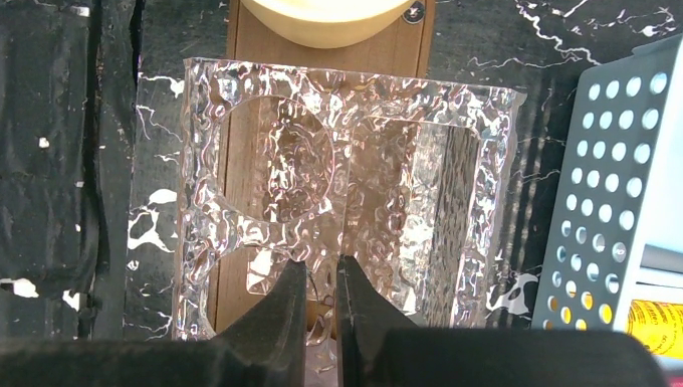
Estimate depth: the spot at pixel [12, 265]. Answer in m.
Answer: 0.255
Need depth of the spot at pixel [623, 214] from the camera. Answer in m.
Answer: 0.192
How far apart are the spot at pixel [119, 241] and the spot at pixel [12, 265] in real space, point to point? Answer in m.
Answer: 0.066
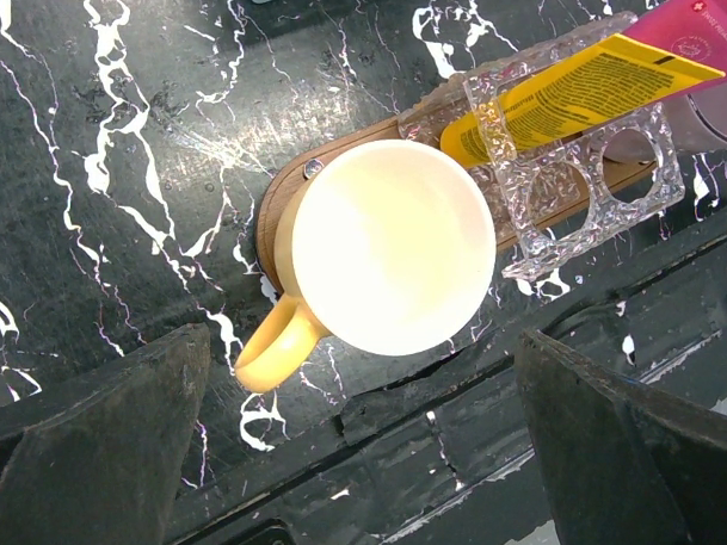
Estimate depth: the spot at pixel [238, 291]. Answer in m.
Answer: 0.302
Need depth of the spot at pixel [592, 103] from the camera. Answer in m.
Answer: 0.198
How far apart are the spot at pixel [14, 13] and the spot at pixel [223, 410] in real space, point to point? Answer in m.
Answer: 0.238
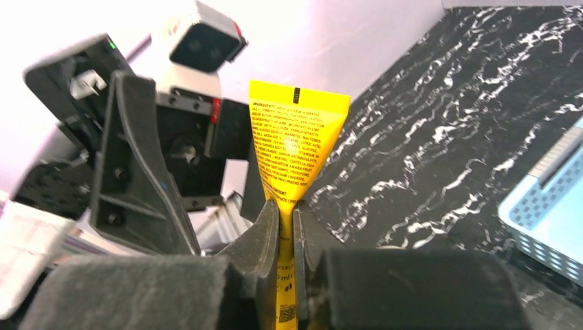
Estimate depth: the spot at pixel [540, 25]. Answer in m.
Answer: 0.564
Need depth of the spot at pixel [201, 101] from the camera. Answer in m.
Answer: 0.232
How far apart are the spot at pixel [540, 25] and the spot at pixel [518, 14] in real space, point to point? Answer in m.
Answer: 0.069
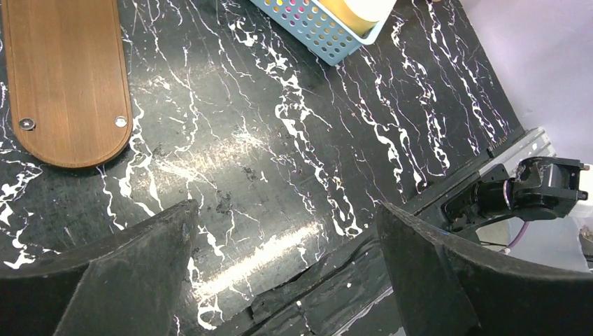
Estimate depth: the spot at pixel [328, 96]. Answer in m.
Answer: 0.464
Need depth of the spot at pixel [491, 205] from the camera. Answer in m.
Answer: 0.502
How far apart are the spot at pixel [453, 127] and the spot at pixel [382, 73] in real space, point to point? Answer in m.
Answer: 0.178
